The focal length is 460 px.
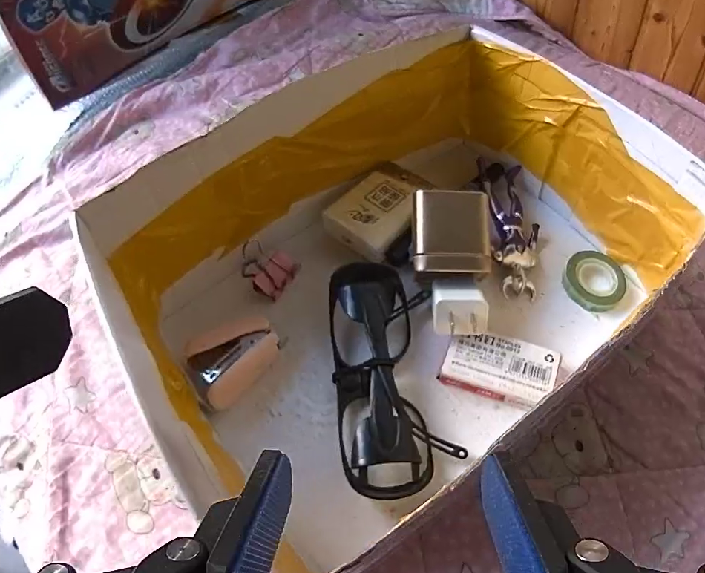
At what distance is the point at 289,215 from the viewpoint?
340mm

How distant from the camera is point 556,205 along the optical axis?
13.51 inches

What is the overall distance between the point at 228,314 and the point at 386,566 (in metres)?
0.20

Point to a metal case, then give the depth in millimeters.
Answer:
[451,234], 275 millimeters

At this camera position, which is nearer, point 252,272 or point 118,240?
point 118,240

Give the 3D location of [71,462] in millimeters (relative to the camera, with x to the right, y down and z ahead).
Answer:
(-202, 116, 264)

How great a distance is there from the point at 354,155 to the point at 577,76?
35.1 cm

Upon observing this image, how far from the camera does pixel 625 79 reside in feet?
1.60

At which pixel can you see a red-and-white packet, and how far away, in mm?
[499,371], 258 mm

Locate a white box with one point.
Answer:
(121, 297)

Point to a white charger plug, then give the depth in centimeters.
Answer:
[460, 309], 26.7 centimeters

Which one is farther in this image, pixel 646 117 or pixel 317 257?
pixel 646 117

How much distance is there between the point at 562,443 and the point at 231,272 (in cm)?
25.7

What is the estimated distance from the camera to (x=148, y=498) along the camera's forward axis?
248 millimetres

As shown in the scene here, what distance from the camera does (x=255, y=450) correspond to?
0.26m

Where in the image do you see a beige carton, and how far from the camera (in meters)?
[369,215], 0.327 meters

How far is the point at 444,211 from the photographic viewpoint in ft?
0.91

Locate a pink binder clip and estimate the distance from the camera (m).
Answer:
[273,276], 0.323 m

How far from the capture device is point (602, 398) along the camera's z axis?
10.19 inches

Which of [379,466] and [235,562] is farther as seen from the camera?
[379,466]

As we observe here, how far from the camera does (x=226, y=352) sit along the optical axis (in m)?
0.28

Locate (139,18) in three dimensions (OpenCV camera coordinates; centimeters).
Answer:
(-32.1, -41.0, 55.1)

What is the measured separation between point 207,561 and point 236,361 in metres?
0.22
